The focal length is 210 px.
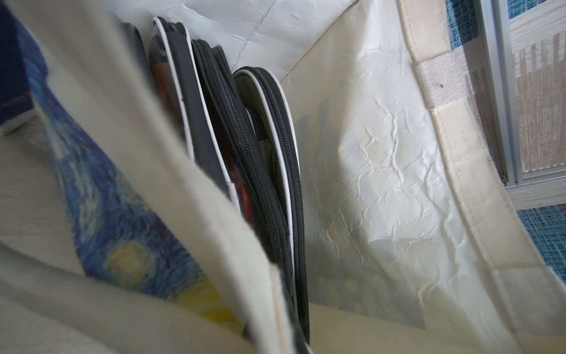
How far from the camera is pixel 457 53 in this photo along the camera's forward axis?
1.445ft

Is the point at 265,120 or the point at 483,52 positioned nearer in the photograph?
the point at 265,120

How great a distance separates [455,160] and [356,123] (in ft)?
0.281

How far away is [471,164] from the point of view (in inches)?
6.37

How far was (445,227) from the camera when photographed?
17.1cm

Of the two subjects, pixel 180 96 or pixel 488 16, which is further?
pixel 488 16

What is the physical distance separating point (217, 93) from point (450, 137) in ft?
0.597

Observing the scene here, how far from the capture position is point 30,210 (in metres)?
0.162

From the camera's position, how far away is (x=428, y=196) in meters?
0.180

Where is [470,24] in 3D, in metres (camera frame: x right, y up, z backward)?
(0.347, 0.265, -0.394)

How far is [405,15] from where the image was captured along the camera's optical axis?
180 millimetres

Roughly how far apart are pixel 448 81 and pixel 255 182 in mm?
174

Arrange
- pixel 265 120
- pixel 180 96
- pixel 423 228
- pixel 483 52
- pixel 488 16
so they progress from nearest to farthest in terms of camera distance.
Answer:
1. pixel 180 96
2. pixel 265 120
3. pixel 423 228
4. pixel 488 16
5. pixel 483 52

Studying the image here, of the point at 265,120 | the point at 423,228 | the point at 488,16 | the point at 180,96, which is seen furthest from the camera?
the point at 488,16

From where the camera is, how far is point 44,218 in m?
0.167

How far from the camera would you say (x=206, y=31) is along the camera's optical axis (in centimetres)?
19.0

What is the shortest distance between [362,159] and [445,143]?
0.219 ft

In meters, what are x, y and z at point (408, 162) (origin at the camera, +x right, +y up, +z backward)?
(0.111, 0.012, -0.189)

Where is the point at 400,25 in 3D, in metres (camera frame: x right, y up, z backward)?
(0.103, 0.125, -0.184)

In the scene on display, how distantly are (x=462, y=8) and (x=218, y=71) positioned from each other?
1.593 ft

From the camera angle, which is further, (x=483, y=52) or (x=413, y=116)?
(x=483, y=52)

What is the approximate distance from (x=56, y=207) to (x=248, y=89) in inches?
7.83

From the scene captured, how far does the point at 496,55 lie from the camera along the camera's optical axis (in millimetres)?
406
